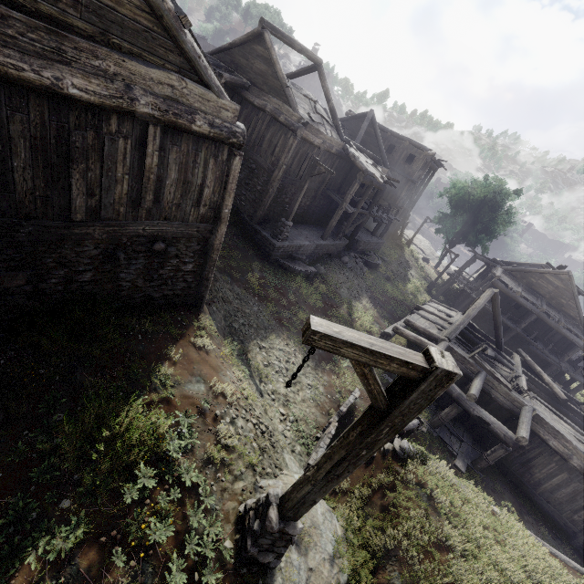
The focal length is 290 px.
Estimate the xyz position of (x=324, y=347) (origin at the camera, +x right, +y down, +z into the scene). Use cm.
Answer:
(28, 48, 254)

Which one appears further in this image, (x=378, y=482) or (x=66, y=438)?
(x=378, y=482)

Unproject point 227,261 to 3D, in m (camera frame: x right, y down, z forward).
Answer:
(-3.16, -1.50, 14.34)

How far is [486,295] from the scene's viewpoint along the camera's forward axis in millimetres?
17906

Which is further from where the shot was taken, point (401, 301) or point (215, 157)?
point (401, 301)

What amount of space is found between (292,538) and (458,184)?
4094 cm

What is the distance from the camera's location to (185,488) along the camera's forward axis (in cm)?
516

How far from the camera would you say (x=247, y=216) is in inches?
683

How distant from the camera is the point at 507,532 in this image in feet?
23.7

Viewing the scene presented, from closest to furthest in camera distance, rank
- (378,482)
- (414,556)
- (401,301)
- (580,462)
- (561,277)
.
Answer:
(414,556)
(378,482)
(580,462)
(401,301)
(561,277)

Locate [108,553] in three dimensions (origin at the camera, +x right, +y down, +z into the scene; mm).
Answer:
(-2607, 3707, 4141)

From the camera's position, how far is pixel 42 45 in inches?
157

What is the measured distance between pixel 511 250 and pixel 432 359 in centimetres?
8470

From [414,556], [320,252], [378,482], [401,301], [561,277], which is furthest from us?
[561,277]

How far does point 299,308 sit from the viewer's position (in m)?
15.4

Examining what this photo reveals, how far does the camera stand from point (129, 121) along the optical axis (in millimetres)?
5164

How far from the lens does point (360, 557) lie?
18.9 feet

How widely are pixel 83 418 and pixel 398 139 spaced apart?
33.5 metres

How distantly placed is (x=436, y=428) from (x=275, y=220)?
14669 mm

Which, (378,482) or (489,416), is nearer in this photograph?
(378,482)

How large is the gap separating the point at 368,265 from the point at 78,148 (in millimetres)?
23329

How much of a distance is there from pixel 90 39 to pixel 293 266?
13.3 metres

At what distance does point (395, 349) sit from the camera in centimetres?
271
